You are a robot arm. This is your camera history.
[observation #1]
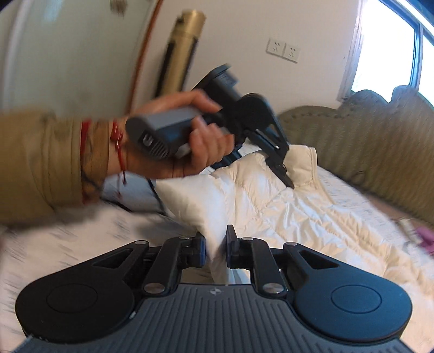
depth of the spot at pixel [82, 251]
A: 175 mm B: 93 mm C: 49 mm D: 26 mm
A
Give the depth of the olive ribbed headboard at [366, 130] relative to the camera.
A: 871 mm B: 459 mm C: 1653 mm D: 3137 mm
A
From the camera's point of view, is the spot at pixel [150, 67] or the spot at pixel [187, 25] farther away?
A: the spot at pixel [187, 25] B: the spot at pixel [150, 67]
B
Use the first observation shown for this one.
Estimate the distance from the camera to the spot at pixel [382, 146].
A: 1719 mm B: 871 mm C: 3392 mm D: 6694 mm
B
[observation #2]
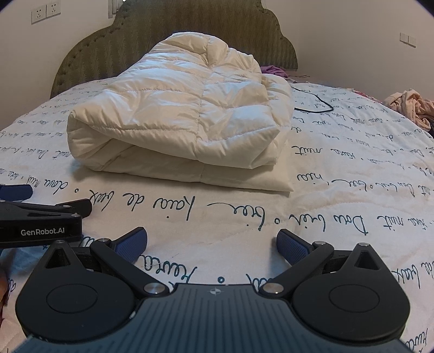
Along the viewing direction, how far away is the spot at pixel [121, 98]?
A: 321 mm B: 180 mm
B
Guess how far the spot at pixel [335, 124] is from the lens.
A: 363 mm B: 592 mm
A
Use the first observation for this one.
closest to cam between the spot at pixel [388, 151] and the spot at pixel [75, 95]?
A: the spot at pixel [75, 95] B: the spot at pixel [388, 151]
A
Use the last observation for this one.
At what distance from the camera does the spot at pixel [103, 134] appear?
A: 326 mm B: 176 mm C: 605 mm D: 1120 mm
B
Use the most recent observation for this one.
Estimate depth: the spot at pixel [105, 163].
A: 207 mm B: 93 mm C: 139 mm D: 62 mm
A
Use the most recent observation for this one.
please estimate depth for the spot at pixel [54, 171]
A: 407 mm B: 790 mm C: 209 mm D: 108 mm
C
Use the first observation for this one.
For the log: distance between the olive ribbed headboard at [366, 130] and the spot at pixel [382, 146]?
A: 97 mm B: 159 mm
B
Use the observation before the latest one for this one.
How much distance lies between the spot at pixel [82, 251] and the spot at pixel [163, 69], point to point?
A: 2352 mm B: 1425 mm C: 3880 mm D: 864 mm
D
